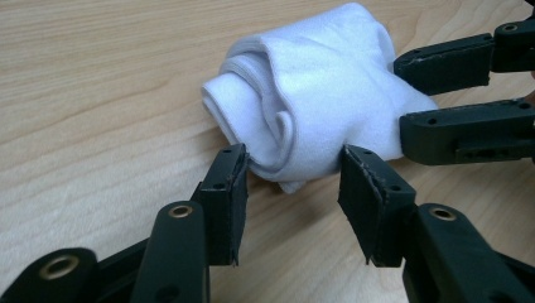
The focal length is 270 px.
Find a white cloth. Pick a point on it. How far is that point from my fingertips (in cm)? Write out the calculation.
Where the fingertips would meet: pixel (291, 169), depth ≈ 11.4 cm
White cloth: pixel (305, 95), depth ≈ 8.6 cm
Ahead = object depth - fingertip depth = 8.6 - 11.4 = -2.8 cm
Right of the fingertips ≈ 0.2 cm
Down from the fingertips ≈ -2.5 cm
Straight-line distance = √(ahead² + right² + down²) = √((-2.8)² + 0.2² + (-2.5)²) = 3.8 cm
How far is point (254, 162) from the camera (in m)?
0.094
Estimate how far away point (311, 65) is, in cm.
9.0
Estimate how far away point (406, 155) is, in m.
0.099
